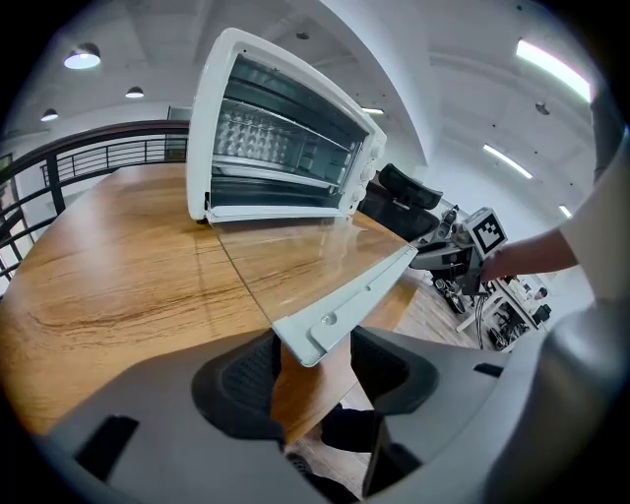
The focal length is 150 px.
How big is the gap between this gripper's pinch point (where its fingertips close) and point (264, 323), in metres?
0.056

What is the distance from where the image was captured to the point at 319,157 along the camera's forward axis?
1.348 ft

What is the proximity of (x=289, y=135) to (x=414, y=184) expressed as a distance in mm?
555

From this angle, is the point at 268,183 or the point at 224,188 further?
the point at 268,183

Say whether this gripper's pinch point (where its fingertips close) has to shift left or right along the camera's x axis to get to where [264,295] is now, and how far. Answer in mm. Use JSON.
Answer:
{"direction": "left", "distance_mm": 60}

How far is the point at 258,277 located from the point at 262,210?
133mm

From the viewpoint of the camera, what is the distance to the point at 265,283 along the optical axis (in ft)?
0.530

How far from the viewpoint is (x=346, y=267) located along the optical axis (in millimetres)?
239

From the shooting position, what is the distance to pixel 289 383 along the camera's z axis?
9.1 centimetres

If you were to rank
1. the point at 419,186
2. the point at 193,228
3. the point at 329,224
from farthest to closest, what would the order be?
the point at 419,186, the point at 329,224, the point at 193,228

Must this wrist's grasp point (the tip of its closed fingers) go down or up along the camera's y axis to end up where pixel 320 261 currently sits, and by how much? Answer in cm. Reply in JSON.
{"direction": "up", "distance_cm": 4.2}

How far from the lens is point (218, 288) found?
13.6cm

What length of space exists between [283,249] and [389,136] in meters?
5.833

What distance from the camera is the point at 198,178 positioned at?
15.1 centimetres

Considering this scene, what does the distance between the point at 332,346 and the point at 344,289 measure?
0.165 feet

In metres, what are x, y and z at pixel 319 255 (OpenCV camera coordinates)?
(0.010, 0.002, 0.245)

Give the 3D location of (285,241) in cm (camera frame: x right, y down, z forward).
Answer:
(-4.6, -2.1, 24.6)

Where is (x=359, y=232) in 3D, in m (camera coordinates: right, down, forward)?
(0.132, -0.061, 0.410)

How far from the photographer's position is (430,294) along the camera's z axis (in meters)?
1.755

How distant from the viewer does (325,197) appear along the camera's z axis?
416 millimetres

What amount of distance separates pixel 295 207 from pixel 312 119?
22.2 centimetres

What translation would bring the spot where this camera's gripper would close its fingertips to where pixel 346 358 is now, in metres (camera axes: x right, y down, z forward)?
(0.023, 0.045, 0.010)

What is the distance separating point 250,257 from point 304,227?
0.153 metres

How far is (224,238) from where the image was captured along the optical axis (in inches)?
7.88

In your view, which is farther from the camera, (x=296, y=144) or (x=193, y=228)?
(x=296, y=144)

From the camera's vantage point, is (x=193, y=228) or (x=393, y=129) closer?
(x=193, y=228)

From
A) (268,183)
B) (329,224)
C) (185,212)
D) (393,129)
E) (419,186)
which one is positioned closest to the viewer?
(185,212)
